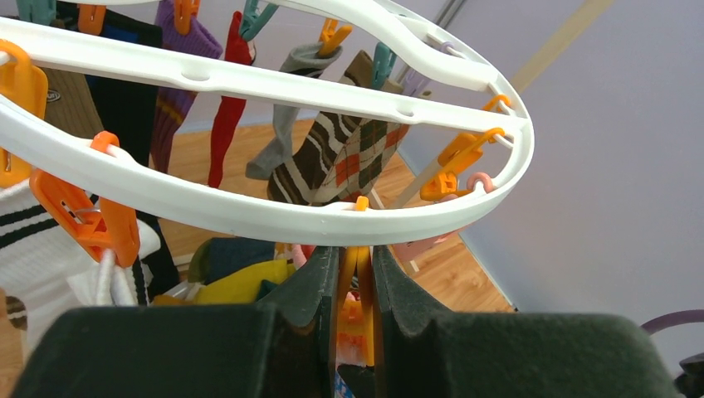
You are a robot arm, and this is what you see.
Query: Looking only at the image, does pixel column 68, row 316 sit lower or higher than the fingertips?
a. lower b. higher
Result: a. lower
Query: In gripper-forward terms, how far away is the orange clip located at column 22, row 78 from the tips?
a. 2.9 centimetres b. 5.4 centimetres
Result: a. 2.9 centimetres
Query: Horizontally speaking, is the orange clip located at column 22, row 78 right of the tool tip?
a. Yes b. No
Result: b. No
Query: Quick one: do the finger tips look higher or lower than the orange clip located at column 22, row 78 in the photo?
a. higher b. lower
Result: b. lower
